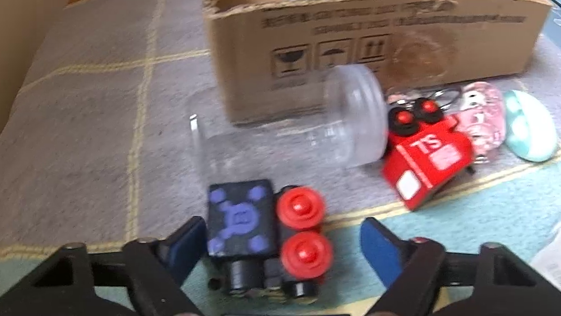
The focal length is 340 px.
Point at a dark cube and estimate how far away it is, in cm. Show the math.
Pixel: (242, 212)
Edge pixels: (207, 223), (275, 217)
Span in the image = √((275 - 207)² + (223 - 217)²) = 68 px
True span ≈ 2.7 cm
Depth = focal length × true span / span in the image = 340 × 2.7 / 68 = 13.5 cm
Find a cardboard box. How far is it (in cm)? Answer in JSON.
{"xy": [269, 45], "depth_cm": 15.9}
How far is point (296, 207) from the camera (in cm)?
13.5
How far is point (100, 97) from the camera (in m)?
0.213
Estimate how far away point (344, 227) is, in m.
0.161
